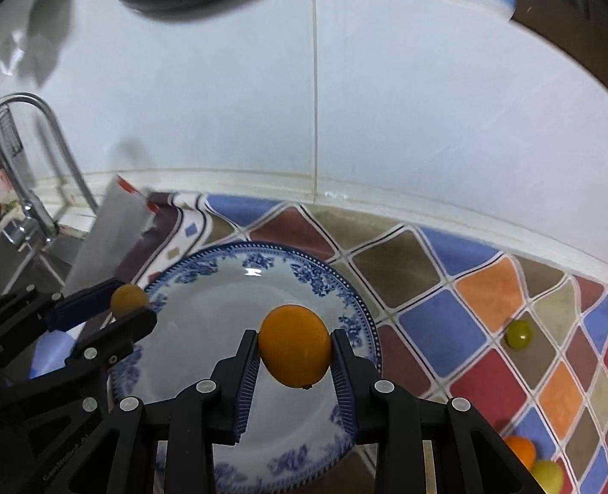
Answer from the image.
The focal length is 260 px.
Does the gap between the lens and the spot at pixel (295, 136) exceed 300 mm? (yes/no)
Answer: no
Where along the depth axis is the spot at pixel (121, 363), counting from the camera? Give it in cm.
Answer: 16 cm
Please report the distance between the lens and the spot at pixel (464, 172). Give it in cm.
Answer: 19 cm
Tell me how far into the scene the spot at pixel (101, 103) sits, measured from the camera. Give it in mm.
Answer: 218 mm
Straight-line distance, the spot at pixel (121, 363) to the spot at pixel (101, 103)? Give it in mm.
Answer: 301 mm
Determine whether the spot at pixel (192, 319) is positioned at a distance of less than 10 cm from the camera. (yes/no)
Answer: no
